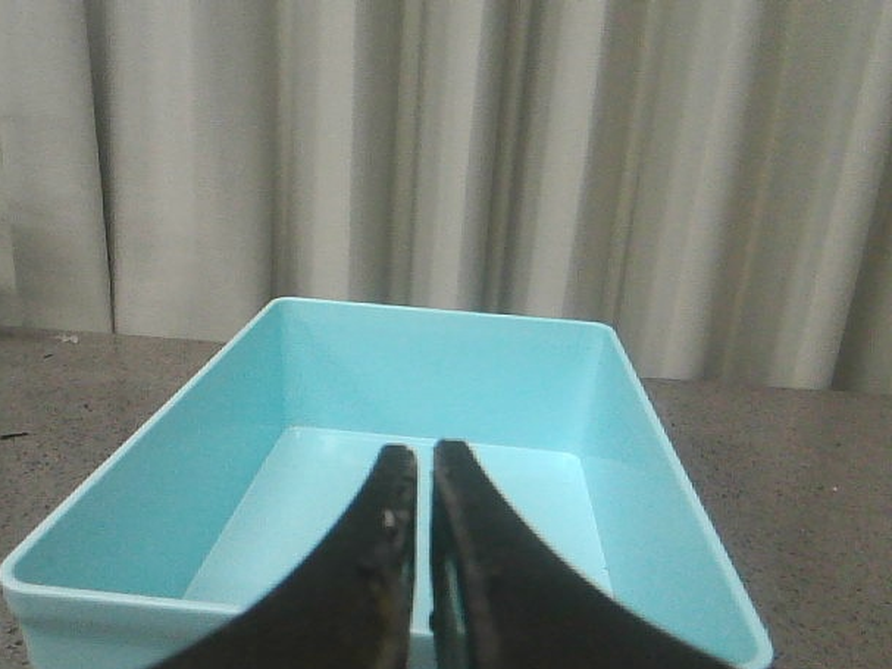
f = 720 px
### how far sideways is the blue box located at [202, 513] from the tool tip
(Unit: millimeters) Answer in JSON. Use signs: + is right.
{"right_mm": -112}

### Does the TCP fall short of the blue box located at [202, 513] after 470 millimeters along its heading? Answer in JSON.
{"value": false}

